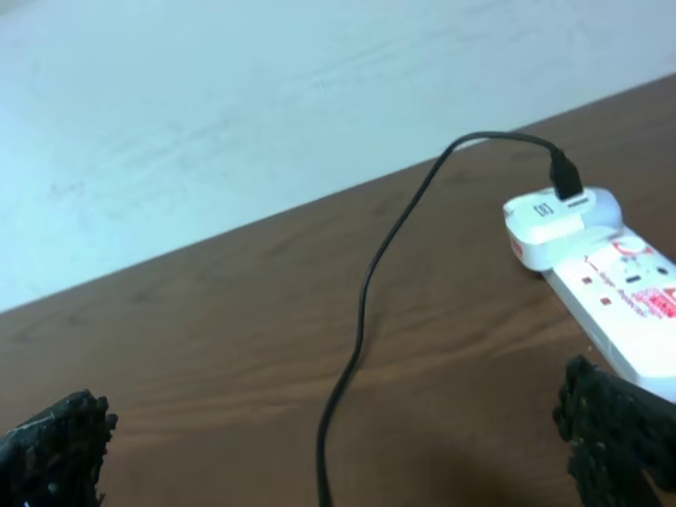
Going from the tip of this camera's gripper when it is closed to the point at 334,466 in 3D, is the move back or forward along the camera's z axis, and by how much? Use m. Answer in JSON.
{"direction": "forward", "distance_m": 0.186}

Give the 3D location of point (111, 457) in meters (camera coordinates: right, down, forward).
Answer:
(-0.181, 0.163, 0.354)

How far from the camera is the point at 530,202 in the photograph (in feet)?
1.10

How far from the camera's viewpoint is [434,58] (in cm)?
53.3

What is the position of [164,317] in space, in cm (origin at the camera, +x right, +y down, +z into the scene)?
(-19.8, 7.3, 50.8)

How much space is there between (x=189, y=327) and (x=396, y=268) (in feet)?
0.73

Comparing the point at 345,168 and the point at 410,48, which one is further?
the point at 345,168

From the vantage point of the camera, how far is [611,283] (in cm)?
29.3

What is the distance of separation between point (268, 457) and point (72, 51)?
19.95 inches

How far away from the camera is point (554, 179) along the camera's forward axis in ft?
1.04

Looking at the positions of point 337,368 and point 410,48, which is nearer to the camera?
point 337,368

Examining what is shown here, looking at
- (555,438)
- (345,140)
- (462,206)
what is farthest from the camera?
(345,140)

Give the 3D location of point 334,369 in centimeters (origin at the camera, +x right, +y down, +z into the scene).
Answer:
(-0.3, 8.9, 35.0)

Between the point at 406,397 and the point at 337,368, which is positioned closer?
the point at 406,397

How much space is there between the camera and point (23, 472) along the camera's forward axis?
0.07m

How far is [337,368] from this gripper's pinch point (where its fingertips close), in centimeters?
26.1

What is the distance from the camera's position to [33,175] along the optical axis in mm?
594

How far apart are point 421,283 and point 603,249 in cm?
13.9

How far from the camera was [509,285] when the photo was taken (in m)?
0.36

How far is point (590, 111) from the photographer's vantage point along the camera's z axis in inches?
21.67

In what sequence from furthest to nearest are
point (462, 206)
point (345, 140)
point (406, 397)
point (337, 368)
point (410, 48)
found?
point (345, 140) → point (410, 48) → point (462, 206) → point (337, 368) → point (406, 397)

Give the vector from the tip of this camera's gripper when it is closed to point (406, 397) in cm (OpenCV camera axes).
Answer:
(5.0, 6.1, 21.1)

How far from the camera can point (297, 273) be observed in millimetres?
485

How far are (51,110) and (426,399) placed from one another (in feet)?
1.83

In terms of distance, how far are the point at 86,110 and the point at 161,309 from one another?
26.8 centimetres

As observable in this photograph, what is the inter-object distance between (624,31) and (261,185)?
462mm

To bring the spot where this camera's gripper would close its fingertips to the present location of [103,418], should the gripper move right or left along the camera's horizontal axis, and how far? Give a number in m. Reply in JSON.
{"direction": "left", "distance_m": 0.044}
